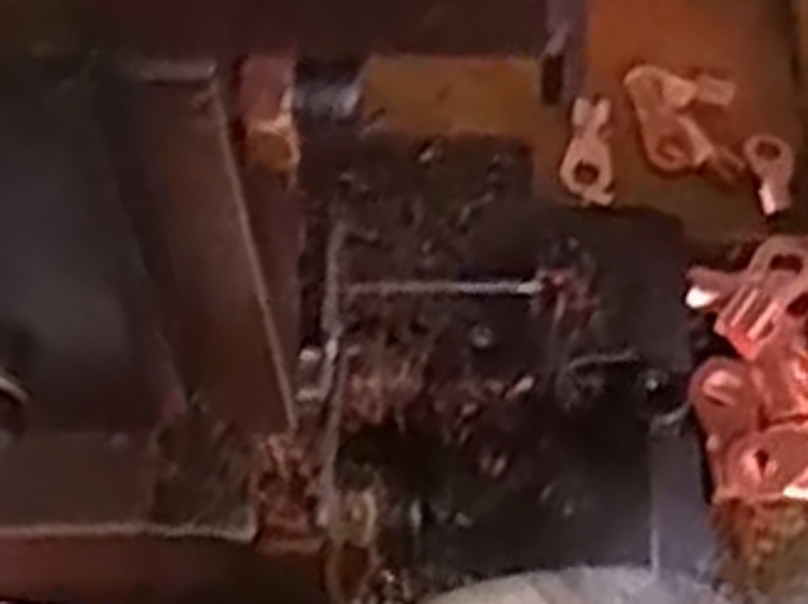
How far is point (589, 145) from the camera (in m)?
0.368
